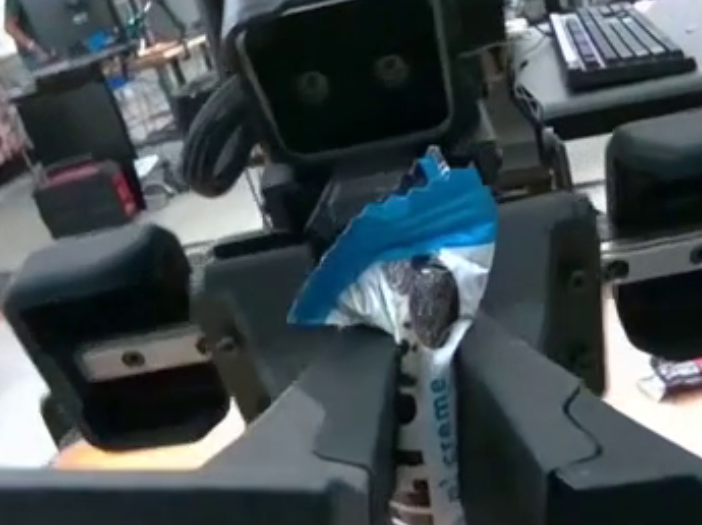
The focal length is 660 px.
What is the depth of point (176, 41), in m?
5.30
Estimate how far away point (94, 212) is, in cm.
417.0
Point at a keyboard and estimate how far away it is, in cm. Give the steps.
Location: (617, 49)
Endpoints: (559, 55), (663, 34)
Size in pixels = √((663 − 559)² + (55 − 34)²) = 106 px
Physical size ≈ 14.4 cm
Distance = focal length × physical size ÷ size in pixels = 660 × 14.4 ÷ 106 = 89.7 cm
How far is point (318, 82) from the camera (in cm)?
14.8
